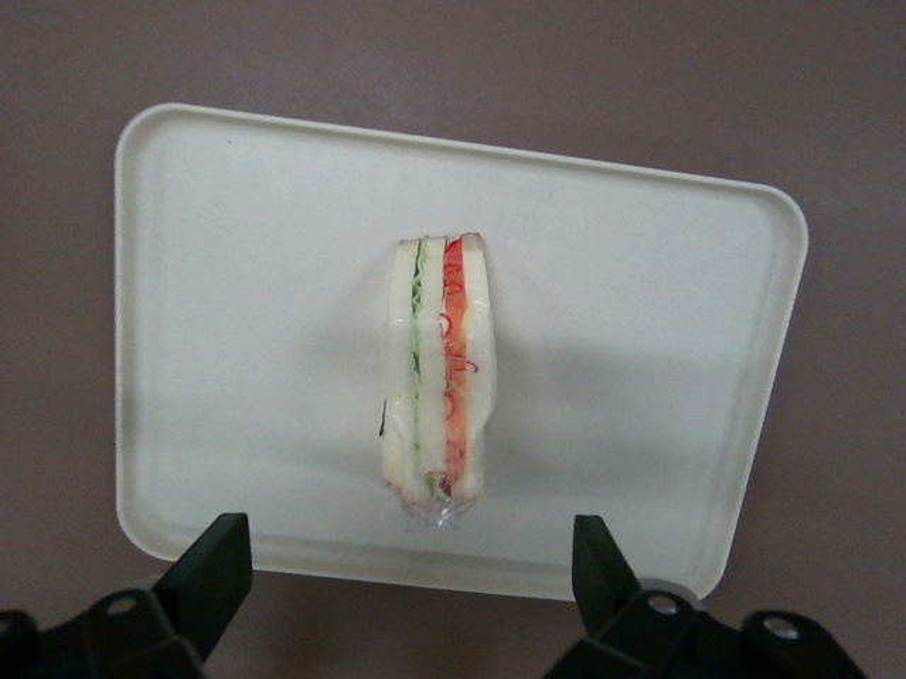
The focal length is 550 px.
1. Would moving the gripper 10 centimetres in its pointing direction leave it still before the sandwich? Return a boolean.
false
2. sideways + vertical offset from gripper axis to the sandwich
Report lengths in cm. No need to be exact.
right by 0 centimetres, up by 2 centimetres
